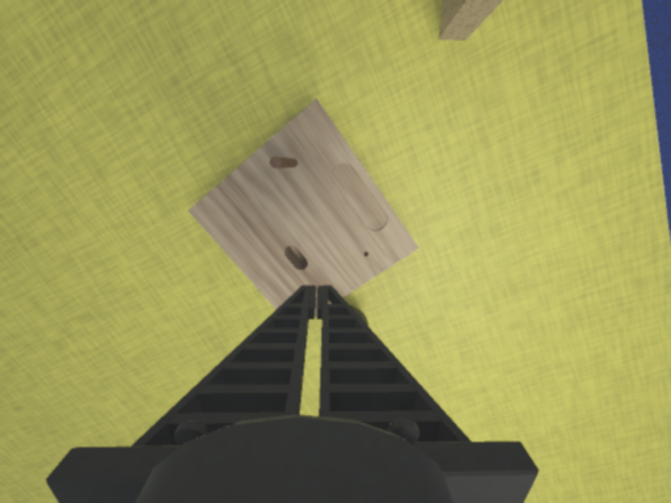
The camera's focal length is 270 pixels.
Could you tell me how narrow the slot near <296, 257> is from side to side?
Around 0.5 inches
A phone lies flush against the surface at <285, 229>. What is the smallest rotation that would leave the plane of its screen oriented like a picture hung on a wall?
Around 90 degrees
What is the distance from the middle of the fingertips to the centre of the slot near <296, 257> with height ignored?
Around 1.2 inches
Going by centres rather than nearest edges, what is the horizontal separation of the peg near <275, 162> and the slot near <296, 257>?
Around 2.9 inches
